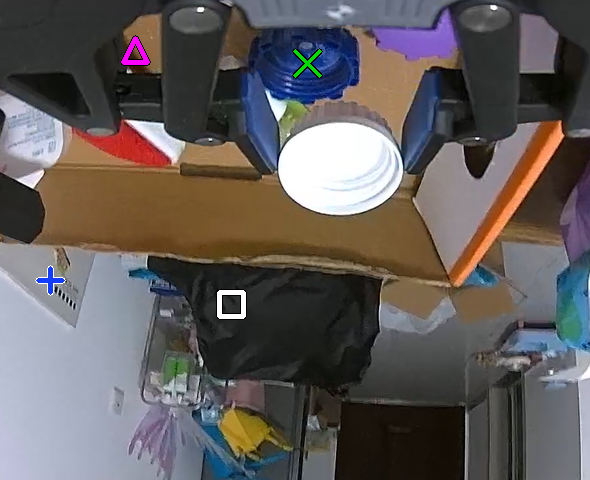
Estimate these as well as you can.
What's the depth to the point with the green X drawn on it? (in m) 0.229
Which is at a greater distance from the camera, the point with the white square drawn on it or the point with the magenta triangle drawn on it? point with the white square drawn on it
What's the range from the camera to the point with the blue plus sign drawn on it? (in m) 1.139
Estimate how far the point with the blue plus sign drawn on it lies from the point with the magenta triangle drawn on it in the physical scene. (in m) 1.060
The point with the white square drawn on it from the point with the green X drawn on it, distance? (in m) 1.122
